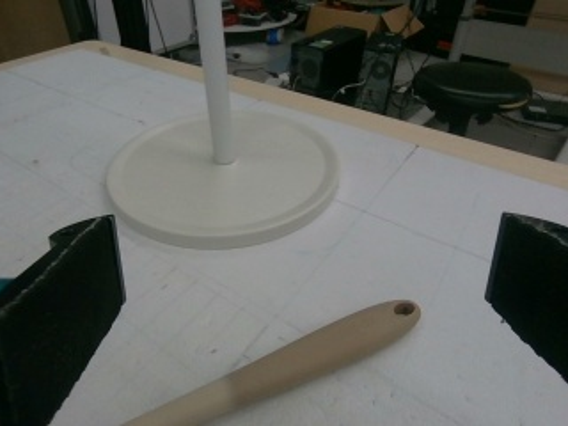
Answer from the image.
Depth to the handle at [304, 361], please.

Around 19.5 centimetres.

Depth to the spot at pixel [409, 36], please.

Around 276.4 centimetres.

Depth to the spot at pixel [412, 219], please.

Around 30.9 centimetres.

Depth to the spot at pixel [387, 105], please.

Around 190.0 centimetres.

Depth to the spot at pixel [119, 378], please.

Around 19.8 centimetres.

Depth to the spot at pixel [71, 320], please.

Around 6.8 centimetres.

